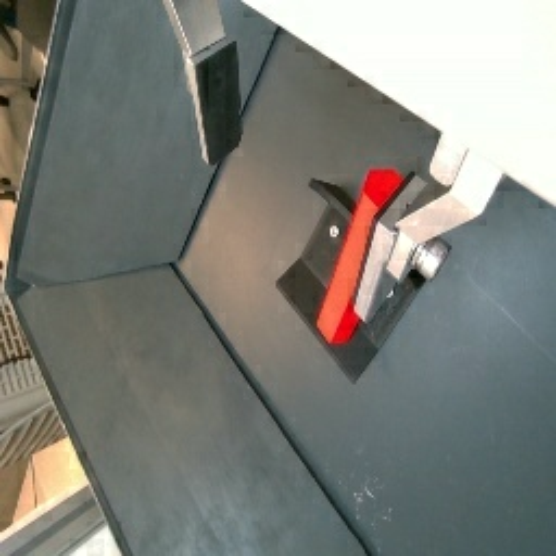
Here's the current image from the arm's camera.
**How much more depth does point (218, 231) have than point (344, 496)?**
7.0 cm

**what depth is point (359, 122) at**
36.4 cm

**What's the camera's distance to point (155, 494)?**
40.6 cm

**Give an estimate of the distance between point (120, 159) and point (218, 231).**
14.5 cm

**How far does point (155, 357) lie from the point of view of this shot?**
46.9 cm

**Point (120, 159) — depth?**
44.5 cm

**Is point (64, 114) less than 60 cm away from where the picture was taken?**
yes

